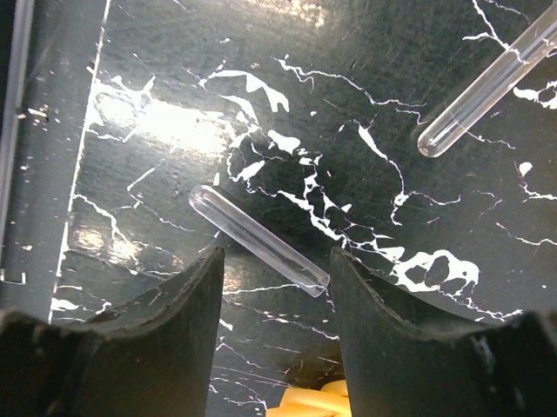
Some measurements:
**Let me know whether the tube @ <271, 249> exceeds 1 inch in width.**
Nope

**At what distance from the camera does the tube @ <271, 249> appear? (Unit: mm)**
Roughly 167 millimeters.

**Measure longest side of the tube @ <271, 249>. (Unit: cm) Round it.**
That's around 8 centimeters.

